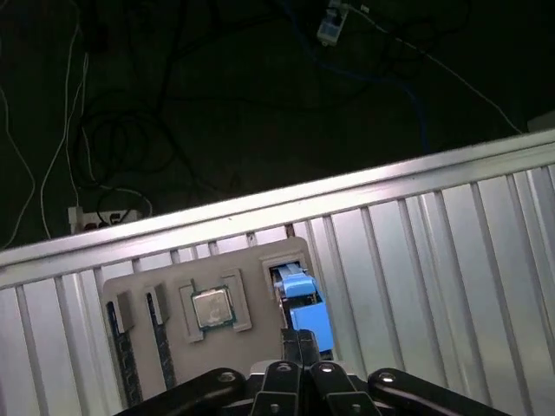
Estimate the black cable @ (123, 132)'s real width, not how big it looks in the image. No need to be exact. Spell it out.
thirty-two centimetres
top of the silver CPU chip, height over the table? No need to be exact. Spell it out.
two centimetres
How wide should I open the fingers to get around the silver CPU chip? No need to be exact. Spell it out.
three centimetres
